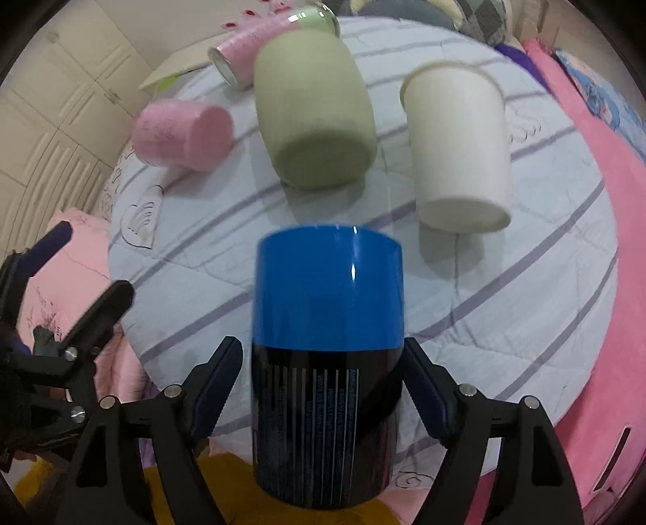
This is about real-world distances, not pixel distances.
Euclidean point <239, 463>–point <276, 114>	8.3 in
point <282, 403> distance from viewpoint	3.0 in
depth reading for point <452, 240>	5.1 in
point <276, 114> observed depth	4.4 in
distance from camera to point <239, 463>	4.8 in
point <256, 161> depth from viewpoint	6.6 in
point <229, 198> camera distance	6.5 in
